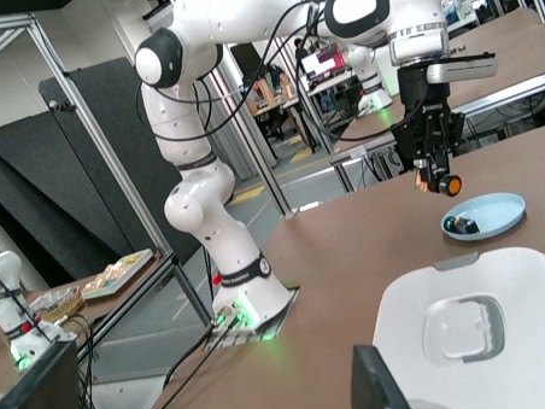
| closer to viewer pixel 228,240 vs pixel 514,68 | pixel 228,240 |
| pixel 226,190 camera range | 109 cm |
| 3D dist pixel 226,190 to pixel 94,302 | 121 cm |
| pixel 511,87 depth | 204 cm |
